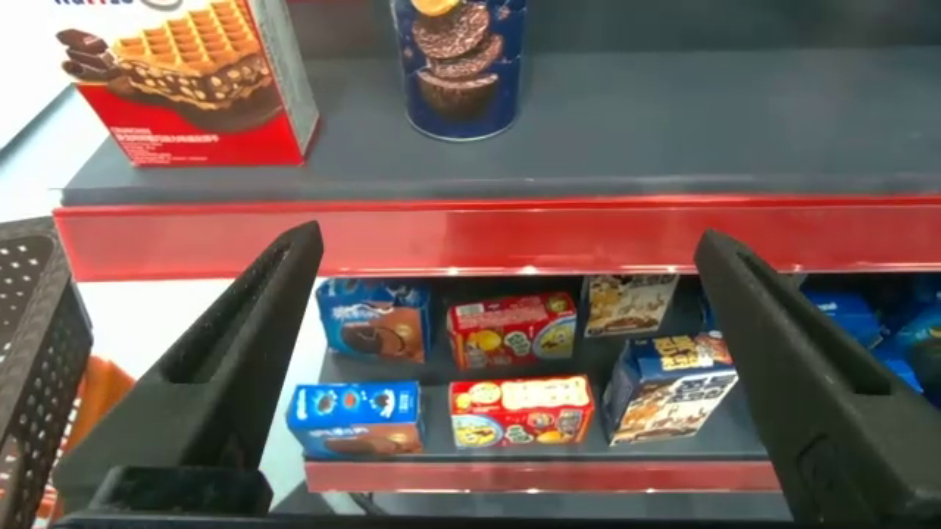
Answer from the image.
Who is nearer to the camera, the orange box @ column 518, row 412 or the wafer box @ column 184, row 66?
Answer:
wafer box
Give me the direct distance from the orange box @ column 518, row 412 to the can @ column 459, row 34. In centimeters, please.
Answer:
40.2
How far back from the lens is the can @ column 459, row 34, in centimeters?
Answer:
23.8
